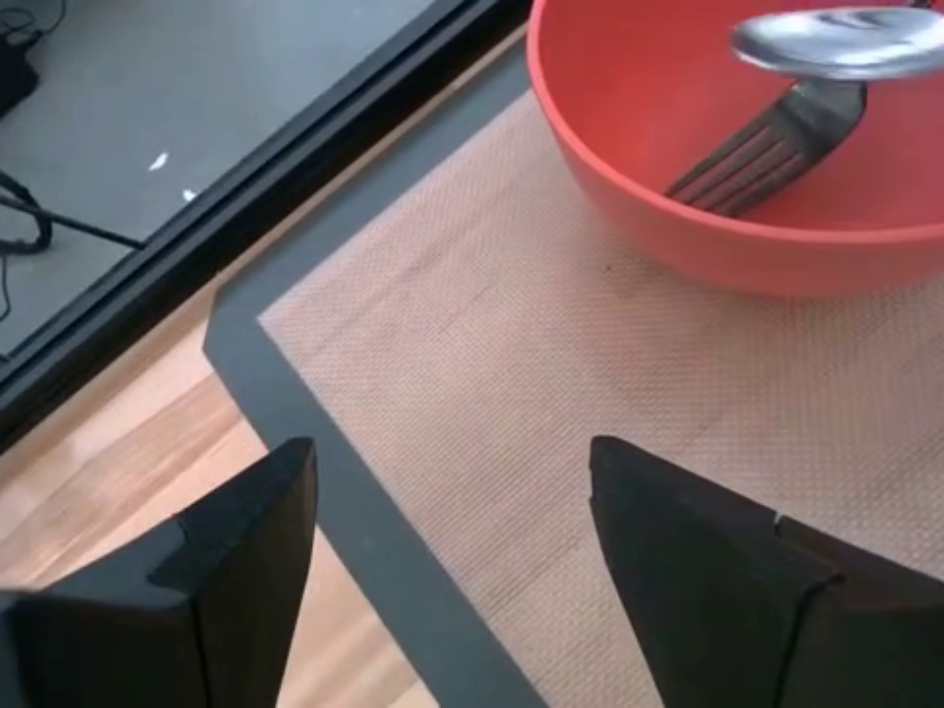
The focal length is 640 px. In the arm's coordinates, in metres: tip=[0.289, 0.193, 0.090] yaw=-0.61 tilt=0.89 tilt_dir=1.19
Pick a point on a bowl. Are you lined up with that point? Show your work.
Bowl: pixel (909, 203)
Where the gripper would land, going straight down: (525, 575)
Offset right in the picture ≈ 0.130 m
Offset up in the picture ≈ 0.101 m
Picture right, in the arm's axes = (cos(yaw), sin(yaw)) = (cos(-0.61), sin(-0.61)) = (0.820, -0.573)
Picture up, in the arm's axes = (-sin(yaw), cos(yaw)) = (0.573, 0.820)
Move = offset right × picture right + offset up × picture up = 0.130 × (0.820, -0.573) + 0.101 × (0.573, 0.820) = (0.164, 0.008) m
Target = tip + move = (0.289, 0.193) + (0.164, 0.008) = (0.453, 0.201) m
Distance to move = √(0.164² + 0.008²) = 0.164 m
Lined up (within 0.02 m)? 0.164 ≥ 0.02, so no
